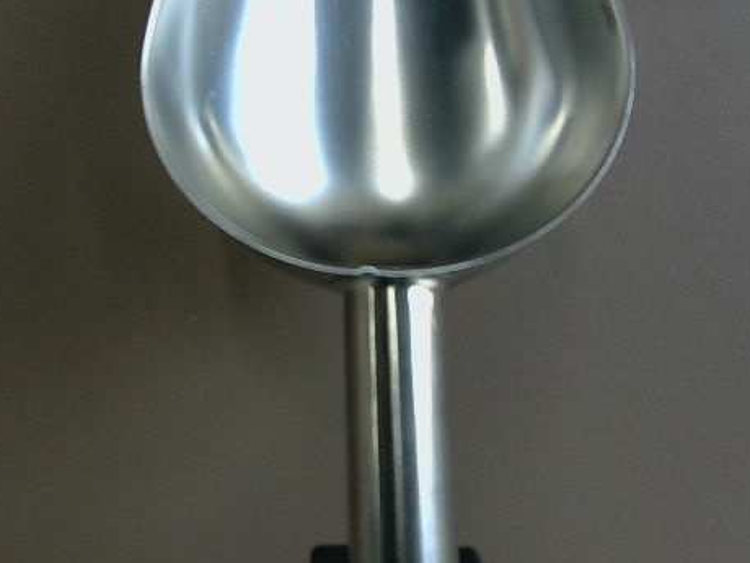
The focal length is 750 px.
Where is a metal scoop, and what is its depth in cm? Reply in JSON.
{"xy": [387, 53], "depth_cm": 15.4}
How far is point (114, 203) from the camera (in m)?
0.220
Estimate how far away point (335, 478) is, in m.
0.216
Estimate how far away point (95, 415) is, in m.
0.220
